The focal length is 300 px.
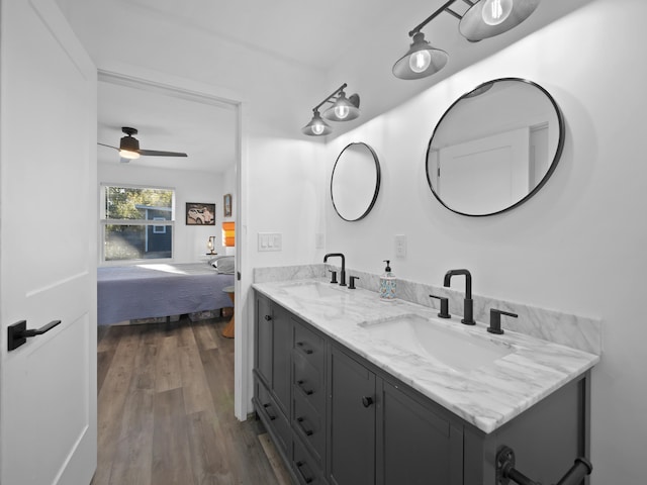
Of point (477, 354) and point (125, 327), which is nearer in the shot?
point (477, 354)

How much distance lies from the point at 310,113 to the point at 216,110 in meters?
1.53

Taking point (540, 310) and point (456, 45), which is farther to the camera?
point (456, 45)

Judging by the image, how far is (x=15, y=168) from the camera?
0.94 metres

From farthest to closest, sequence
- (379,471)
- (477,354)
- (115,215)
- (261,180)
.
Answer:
(115,215), (261,180), (477,354), (379,471)

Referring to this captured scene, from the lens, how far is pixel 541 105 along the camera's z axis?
3.33 ft

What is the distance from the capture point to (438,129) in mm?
1376

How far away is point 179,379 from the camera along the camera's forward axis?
99.6 inches

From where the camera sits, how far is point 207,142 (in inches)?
170

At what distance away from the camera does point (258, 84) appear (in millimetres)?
2021

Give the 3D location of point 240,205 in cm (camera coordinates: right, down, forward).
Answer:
(-56, -25, 200)

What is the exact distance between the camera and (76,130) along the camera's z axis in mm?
1324

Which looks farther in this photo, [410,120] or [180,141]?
[180,141]

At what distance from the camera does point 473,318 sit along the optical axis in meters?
1.21

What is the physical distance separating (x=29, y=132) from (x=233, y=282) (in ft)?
10.4

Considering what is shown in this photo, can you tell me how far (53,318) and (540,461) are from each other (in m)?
1.65

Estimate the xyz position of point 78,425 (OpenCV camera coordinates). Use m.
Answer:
(-1.13, 0.84, 1.36)

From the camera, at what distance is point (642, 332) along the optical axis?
2.69ft

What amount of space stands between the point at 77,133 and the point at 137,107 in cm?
220

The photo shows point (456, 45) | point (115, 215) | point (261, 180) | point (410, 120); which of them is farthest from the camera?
point (115, 215)

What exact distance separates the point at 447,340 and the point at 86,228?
1734 millimetres

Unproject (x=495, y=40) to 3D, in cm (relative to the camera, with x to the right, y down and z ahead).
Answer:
(67, -79, 116)

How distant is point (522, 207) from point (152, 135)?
4.47 metres
